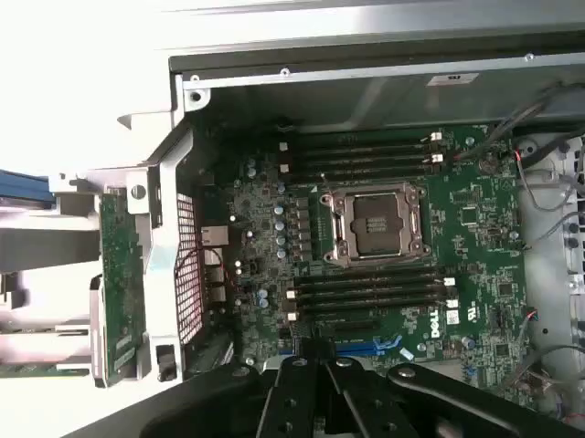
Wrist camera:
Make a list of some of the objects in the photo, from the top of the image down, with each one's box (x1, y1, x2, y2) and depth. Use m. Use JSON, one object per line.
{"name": "black cable", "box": [454, 82, 585, 161], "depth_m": 0.264}
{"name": "black cable", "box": [522, 125, 585, 170], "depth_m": 0.363}
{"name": "green computer motherboard", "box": [203, 126, 527, 388], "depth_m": 0.347}
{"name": "green circuit board", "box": [204, 126, 526, 388], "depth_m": 0.349}
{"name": "black cable", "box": [515, 143, 585, 212], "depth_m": 0.357}
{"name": "blue plastic part", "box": [0, 171, 55, 203], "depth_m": 0.273}
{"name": "green circuit board", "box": [94, 189, 145, 386], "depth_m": 0.303}
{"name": "blue plastic part", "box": [335, 342, 375, 351], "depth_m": 0.341}
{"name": "black cable", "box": [496, 345, 585, 392], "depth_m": 0.335}
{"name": "green circuit board", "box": [0, 363, 88, 378], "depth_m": 0.346}

